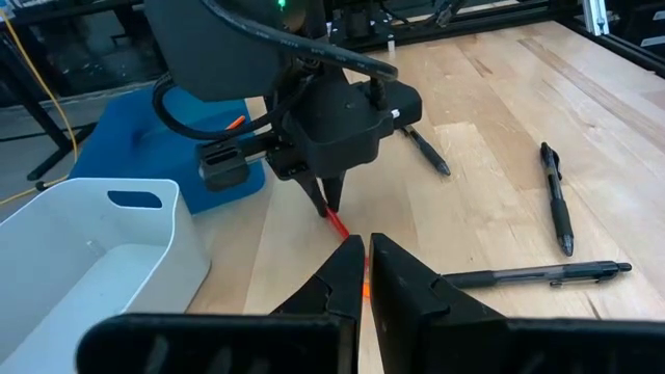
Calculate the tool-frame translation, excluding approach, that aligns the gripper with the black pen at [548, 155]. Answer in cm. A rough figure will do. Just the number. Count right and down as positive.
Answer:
[19, 2]
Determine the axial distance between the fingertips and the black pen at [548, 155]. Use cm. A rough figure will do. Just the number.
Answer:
22
